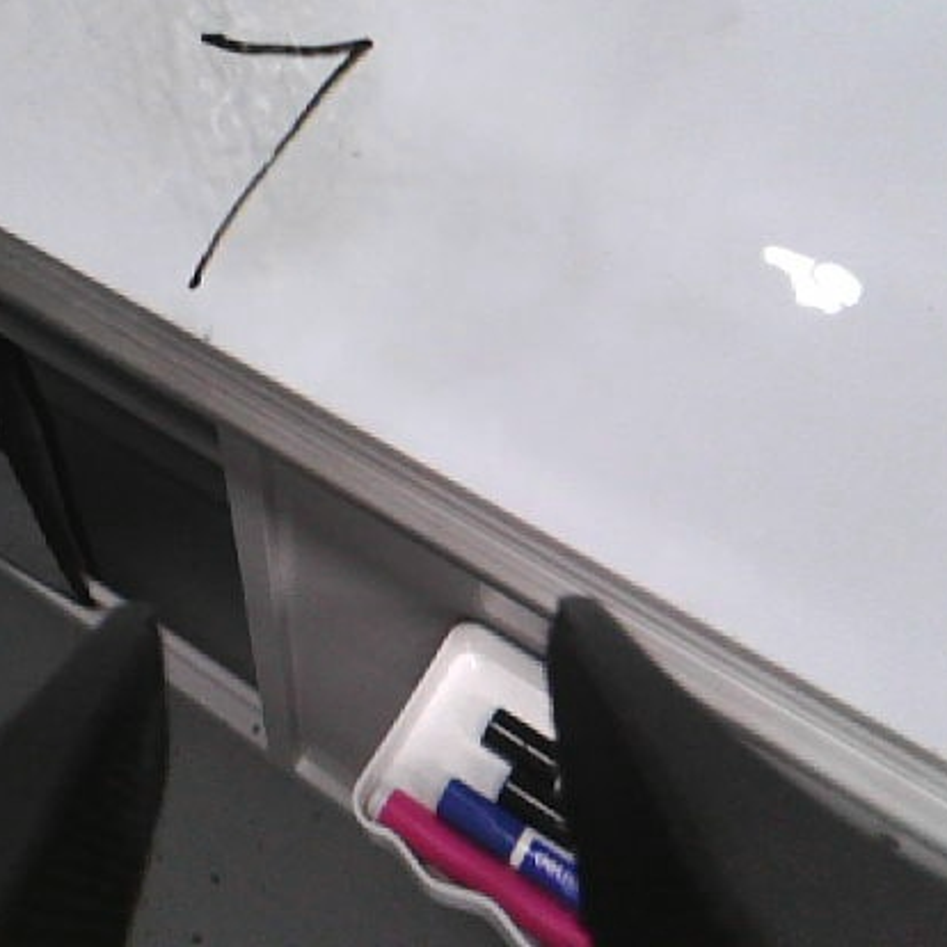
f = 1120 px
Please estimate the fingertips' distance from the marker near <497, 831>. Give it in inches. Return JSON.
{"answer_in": 12.4}
